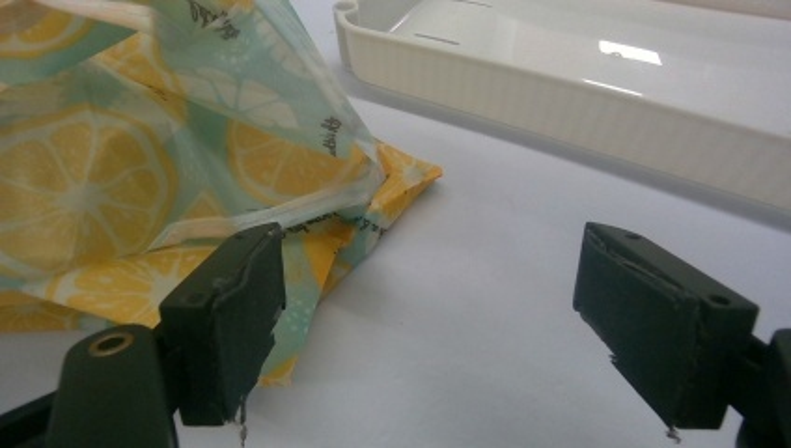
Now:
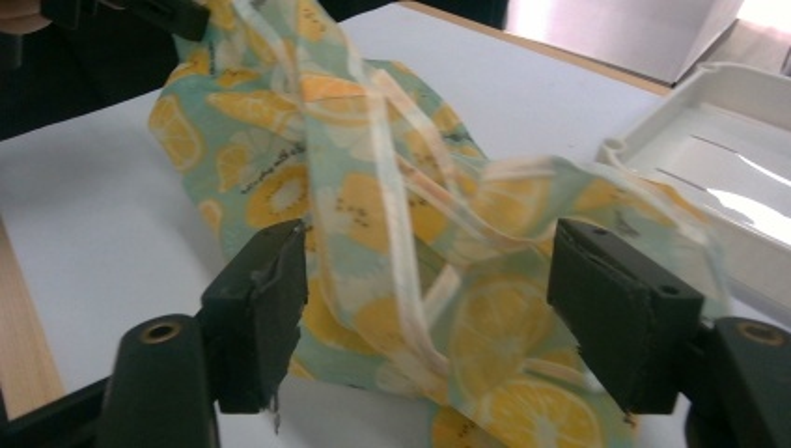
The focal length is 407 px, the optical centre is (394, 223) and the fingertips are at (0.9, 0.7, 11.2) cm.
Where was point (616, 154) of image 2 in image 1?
[346, 14]
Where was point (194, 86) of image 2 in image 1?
out of view
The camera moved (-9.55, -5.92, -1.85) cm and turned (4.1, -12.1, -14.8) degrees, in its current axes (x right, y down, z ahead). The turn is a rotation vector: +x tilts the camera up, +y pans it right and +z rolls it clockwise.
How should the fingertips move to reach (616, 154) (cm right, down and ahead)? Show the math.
In image 1: (346, 14)
Lens distortion: small
Without the rotation = (346, 14) rotated by (-4.1, 12.1, 14.8) degrees = (482, 53)
Parallax in x = 482 - 616 = -134 px
Pixels from centre = 482 - 394 = 88 px
Depth = (focal length * move right - pixels from centre * move ahead) / parallax = (407 * (-9.55) - 88 * (-1.85)) / (-134) = (-3886.85 - (-162.8)) / (-134) = -3724.05 / (-134) = 27.8 cm
Right of the camera: about 15.3 cm
Down from the camera: about -4.8 cm
From the fingertips = (right, down, depth) - fingertips = (15.3, -4.8, 27.8) - (0.9, 0.7, 11.2) = (14.4, -5.5, 16.6) cm
Between the fingers? no
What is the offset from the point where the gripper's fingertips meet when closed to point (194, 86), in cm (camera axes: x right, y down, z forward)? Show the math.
In image 1: out of view, so can't triangulate
Estimated depth: about 23.0 cm
Right of the camera = (x - centre x) * depth / focal length = (194 - 394) * 23.0 / 407 = -11.3 cm
Down from the camera = (y - centre y) * depth / focal length = (86 - 223) * 23.0 / 407 = -7.7 cm
From the fingertips = (right, down, depth) - fingertips = (-11.3, -7.7, 23.0) - (0.9, 0.7, 11.2) = (-12.2, -8.4, 11.8) cm
Between the fingers? no
